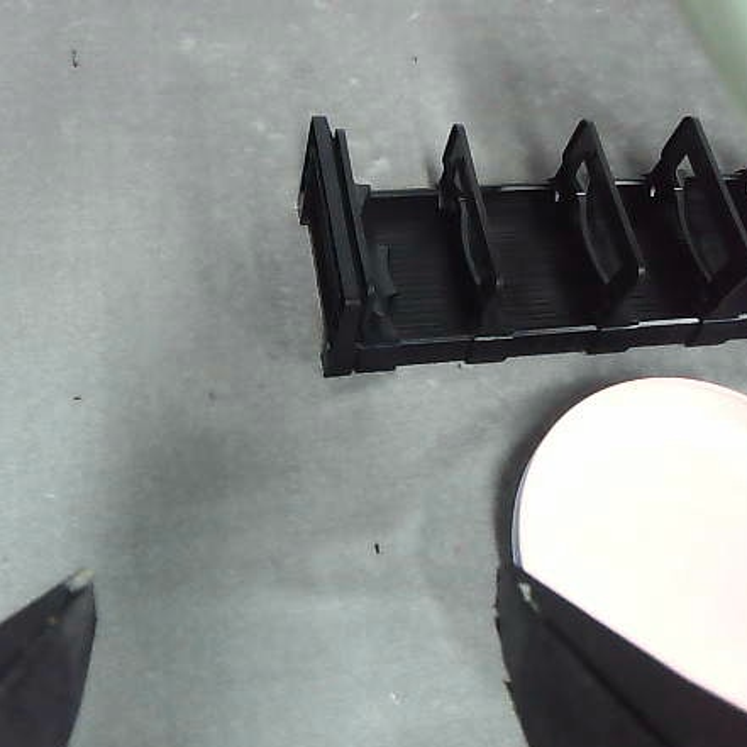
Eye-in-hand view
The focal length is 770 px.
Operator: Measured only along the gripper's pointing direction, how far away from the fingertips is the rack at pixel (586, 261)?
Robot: 0.350 m
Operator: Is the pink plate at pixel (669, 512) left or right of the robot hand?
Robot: Right
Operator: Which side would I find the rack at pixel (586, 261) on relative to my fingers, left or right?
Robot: Right
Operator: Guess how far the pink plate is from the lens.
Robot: 0.421 m
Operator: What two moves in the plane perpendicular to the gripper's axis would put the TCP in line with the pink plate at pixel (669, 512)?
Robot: Right: 0.202 m; down: 0.130 m
